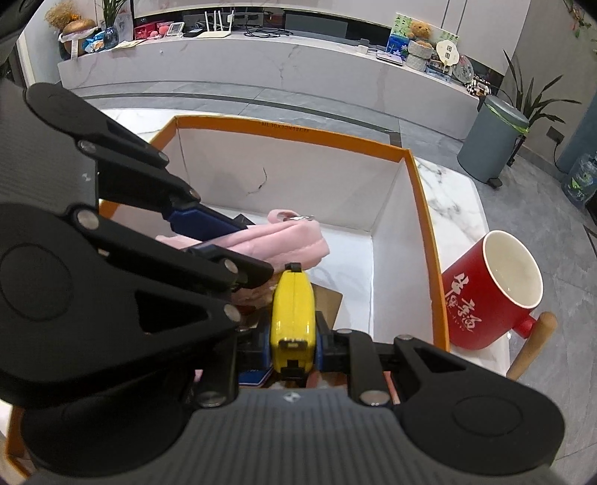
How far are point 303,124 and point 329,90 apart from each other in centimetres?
38.5

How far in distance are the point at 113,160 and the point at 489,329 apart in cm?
28.5

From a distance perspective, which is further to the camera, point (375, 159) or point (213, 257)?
point (375, 159)

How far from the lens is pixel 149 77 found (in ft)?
4.91

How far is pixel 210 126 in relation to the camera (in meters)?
0.23

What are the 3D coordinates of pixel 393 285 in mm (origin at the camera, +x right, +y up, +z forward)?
(77, -28, 210)

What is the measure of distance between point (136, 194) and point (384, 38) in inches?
70.44

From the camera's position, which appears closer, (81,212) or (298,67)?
(81,212)

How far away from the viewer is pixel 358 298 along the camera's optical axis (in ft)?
0.81

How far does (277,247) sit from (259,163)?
0.12 meters

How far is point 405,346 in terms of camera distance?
86 millimetres

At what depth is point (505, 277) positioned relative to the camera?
211mm

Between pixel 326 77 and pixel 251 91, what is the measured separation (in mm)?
438

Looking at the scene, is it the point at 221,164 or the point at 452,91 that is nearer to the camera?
the point at 221,164

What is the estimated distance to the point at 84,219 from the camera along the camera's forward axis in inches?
2.58

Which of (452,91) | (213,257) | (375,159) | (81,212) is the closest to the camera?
(81,212)

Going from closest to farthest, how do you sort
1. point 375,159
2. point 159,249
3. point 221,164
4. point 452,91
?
point 159,249 → point 375,159 → point 221,164 → point 452,91

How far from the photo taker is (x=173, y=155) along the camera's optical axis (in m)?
0.23

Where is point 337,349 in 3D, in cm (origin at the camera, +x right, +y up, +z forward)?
(1.6, -3.7, 9.9)

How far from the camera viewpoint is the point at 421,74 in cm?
116.4

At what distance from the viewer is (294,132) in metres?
0.22

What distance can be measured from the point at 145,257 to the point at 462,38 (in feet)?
6.15

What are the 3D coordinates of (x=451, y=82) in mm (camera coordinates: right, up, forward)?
(881, 948, 1186)
